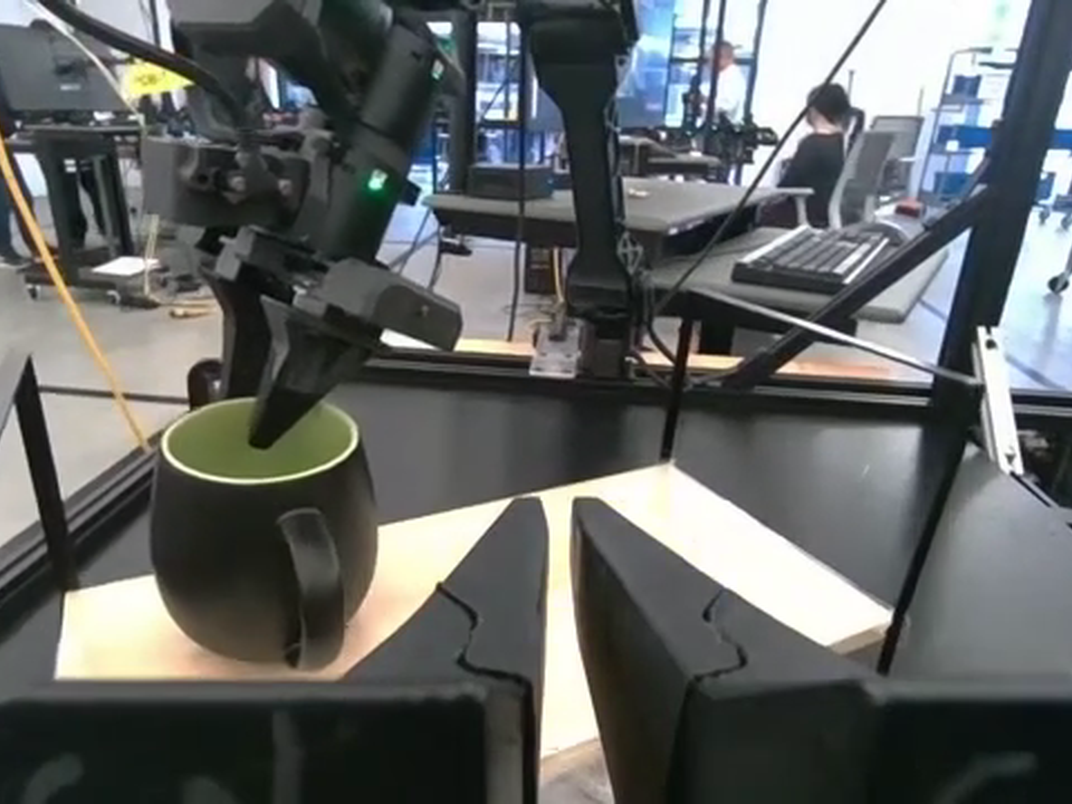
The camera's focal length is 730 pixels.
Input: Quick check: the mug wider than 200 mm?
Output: No.
